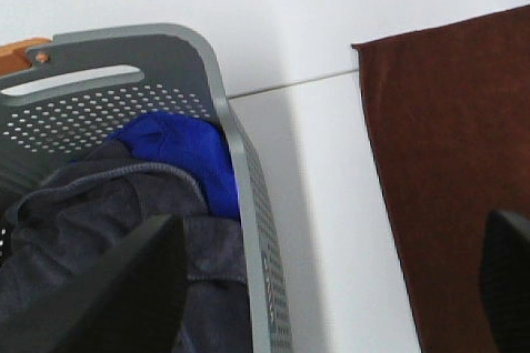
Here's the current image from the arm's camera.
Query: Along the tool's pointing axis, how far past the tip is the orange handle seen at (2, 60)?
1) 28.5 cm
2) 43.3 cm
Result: 1
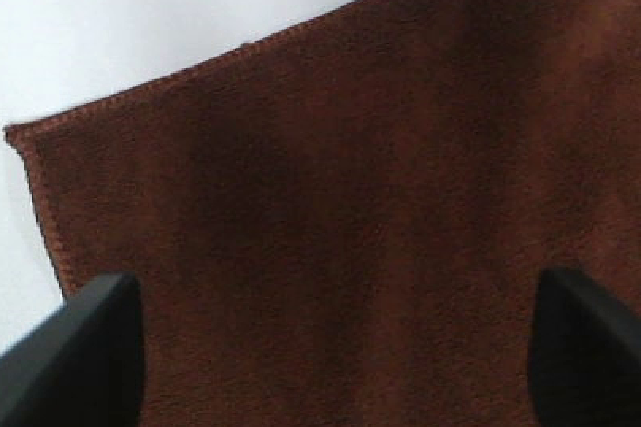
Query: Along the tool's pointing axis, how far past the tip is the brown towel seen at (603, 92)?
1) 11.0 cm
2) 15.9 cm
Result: 1
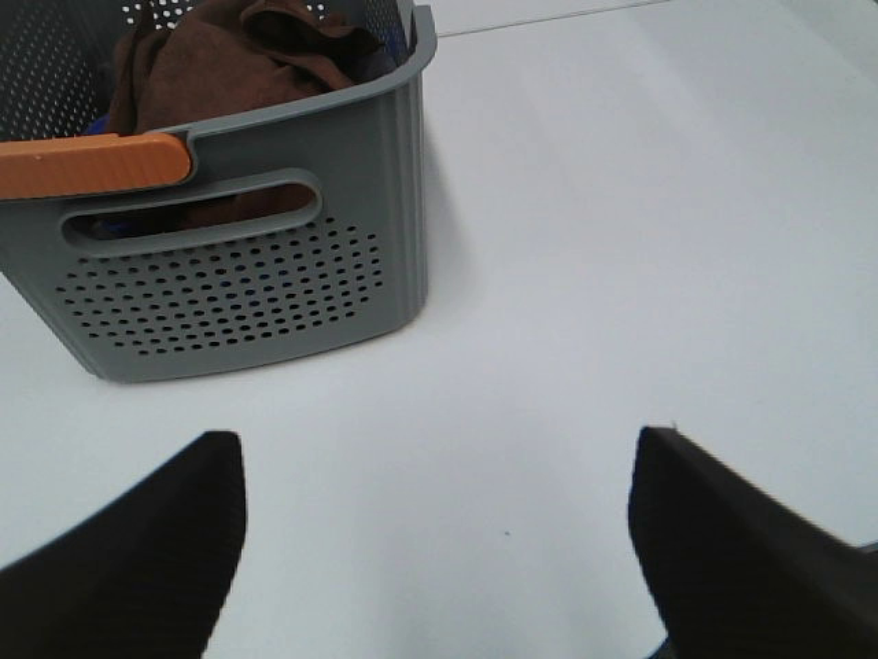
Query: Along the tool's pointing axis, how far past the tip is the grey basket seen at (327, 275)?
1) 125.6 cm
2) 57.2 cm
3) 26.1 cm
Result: 3
